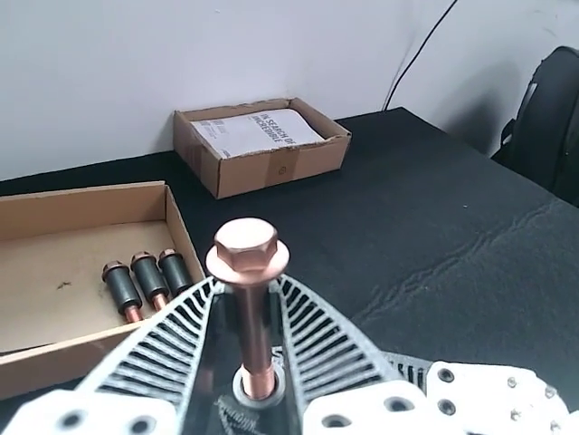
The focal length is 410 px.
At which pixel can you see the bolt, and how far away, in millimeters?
[249,307], 114 millimeters

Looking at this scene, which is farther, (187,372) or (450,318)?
(450,318)

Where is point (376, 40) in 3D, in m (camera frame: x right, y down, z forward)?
(0.140, -0.247, 0.600)

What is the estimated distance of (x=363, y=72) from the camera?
628 mm

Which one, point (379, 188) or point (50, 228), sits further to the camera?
point (379, 188)

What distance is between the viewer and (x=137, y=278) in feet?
1.05

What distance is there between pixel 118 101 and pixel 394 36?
41.5 centimetres

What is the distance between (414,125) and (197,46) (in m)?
0.45

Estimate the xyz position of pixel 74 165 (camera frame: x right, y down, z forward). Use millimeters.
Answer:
(-217, -48, 437)

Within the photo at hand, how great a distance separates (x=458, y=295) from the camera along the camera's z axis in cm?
40.6

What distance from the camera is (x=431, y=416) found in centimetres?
7.2

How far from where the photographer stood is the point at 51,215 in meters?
0.34

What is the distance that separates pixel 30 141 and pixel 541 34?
3.267ft

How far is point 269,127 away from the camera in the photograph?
0.49m

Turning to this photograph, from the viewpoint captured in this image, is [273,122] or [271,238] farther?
[273,122]

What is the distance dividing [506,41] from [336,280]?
70.4 cm

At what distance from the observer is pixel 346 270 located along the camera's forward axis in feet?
1.32

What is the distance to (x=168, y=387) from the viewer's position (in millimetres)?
83
